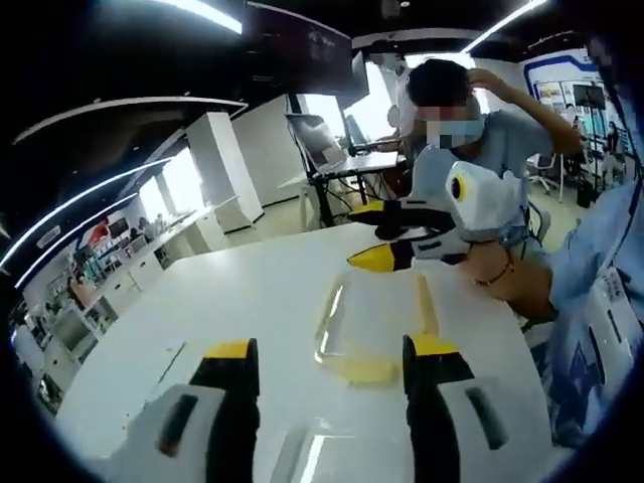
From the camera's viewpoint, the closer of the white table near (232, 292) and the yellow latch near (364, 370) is the yellow latch.
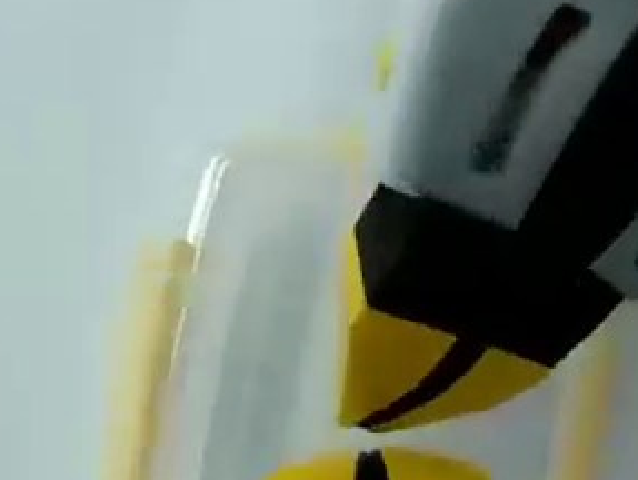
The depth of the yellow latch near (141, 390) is 7.7 in.
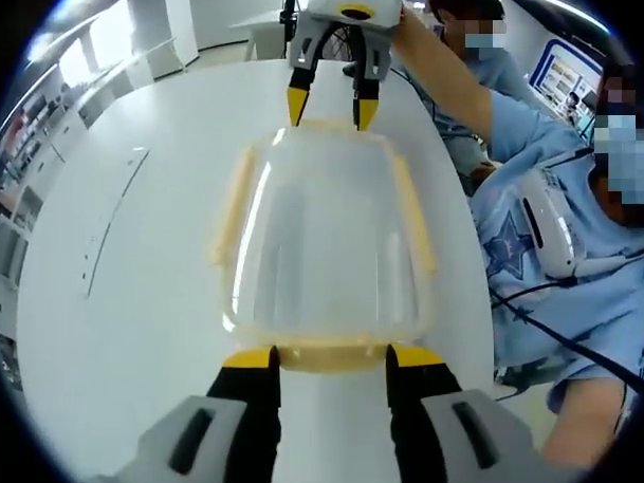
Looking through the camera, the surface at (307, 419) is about 6.3 in away.
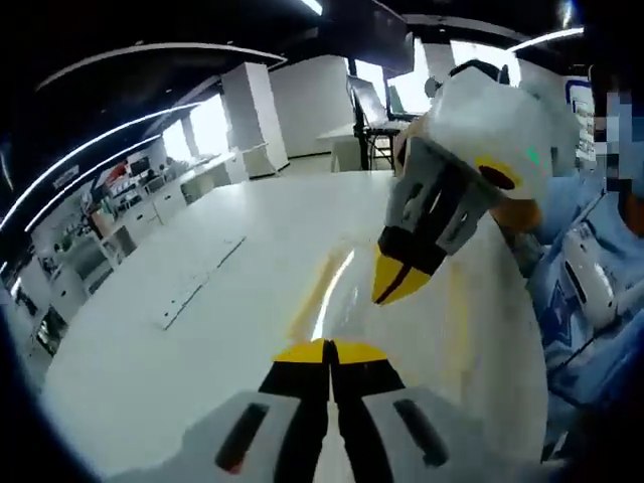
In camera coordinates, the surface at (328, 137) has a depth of 81.8 in.
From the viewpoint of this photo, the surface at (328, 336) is 9.4 in away.
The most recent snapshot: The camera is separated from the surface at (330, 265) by 13.8 in.
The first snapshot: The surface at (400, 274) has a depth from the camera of 13.8 in.
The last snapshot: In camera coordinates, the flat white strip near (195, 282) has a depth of 14.7 in.
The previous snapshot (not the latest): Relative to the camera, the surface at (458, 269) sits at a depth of 9.3 in.
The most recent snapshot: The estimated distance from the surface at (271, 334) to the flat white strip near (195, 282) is 9.3 in.
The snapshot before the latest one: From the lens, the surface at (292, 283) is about 8.2 in away.
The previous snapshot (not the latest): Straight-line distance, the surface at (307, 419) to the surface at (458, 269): 9.4 in.
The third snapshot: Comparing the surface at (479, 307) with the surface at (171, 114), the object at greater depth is the surface at (171, 114).
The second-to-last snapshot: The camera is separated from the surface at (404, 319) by 7.6 in.
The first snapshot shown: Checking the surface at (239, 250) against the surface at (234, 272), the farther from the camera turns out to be the surface at (239, 250).
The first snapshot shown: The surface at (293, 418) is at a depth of 6.8 in.
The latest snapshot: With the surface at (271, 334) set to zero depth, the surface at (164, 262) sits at 8.7 in.
